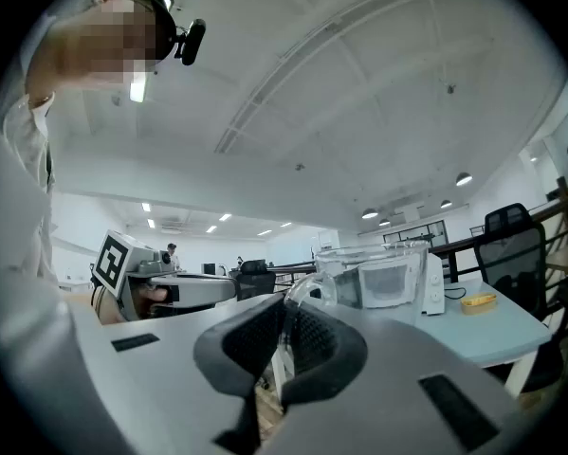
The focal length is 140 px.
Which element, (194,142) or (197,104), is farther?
(194,142)

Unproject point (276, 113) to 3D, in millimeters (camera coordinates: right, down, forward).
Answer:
(-158, -2053, 2153)

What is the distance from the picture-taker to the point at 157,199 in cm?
203.0

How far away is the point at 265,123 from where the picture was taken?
92.14 inches

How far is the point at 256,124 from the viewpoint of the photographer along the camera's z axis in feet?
7.67

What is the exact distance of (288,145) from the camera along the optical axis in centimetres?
290.2

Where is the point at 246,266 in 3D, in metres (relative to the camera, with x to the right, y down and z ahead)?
(-0.456, 0.473, 1.677)

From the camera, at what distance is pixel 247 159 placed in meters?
3.07

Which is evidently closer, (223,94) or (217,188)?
(223,94)

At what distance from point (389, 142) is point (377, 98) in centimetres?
141.6

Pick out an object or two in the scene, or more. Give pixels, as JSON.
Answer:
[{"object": "cup", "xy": [372, 266]}]

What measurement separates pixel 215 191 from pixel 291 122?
2.00 meters

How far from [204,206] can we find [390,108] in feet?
13.78

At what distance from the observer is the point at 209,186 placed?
8.509ft

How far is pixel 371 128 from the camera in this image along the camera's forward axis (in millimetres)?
2477

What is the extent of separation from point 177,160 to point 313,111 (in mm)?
2697

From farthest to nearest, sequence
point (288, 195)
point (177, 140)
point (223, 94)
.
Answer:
point (288, 195) → point (177, 140) → point (223, 94)

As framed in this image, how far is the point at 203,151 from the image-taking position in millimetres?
2495
